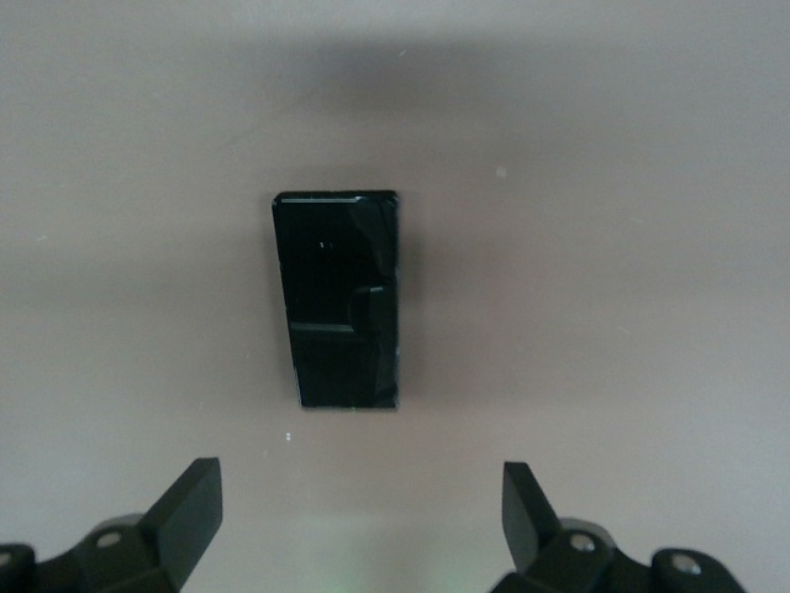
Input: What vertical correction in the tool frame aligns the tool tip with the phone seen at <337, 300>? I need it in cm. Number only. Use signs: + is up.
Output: 4.2
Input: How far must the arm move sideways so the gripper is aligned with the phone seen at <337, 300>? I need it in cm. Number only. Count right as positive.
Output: -2.6
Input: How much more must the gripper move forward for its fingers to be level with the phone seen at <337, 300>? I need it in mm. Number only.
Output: 143
